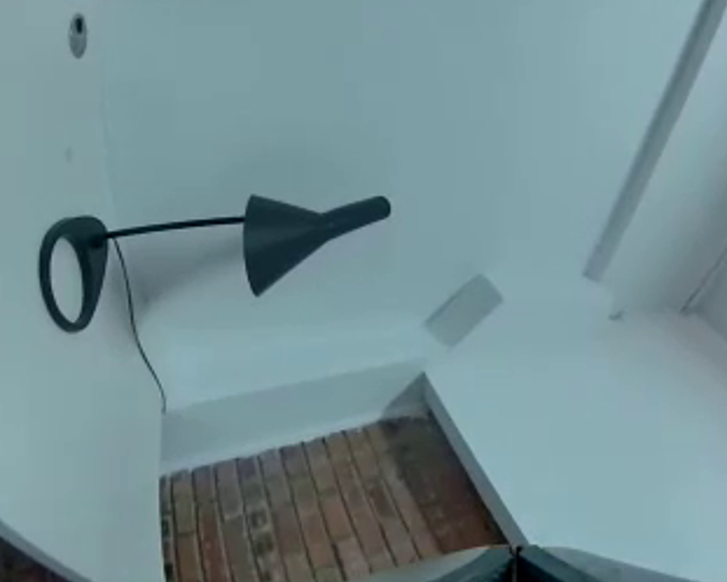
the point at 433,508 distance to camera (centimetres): 72.2
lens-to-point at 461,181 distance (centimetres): 83.1
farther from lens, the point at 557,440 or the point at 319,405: point at 319,405
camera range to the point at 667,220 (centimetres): 96.4
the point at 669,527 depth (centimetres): 46.5
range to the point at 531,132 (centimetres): 78.8
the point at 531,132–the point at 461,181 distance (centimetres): 21.4
